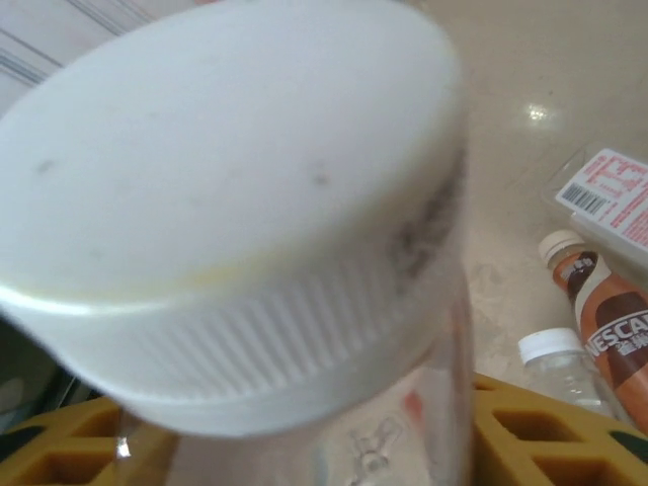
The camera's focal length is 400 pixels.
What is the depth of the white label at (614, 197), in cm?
29.2
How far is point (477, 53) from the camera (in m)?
0.476
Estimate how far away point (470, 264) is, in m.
0.387
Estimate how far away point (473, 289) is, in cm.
37.6
